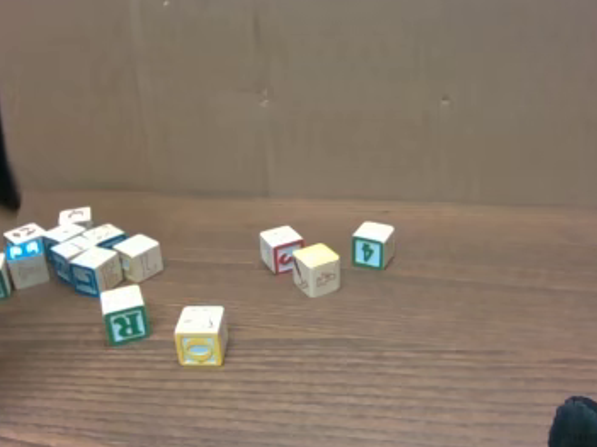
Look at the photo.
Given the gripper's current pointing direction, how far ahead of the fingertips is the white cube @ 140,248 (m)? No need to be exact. Looks like 0.36 meters.
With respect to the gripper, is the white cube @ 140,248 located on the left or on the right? Left, that's it.
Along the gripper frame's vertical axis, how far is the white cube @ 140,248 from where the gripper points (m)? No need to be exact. The gripper should go 0.15 meters down.
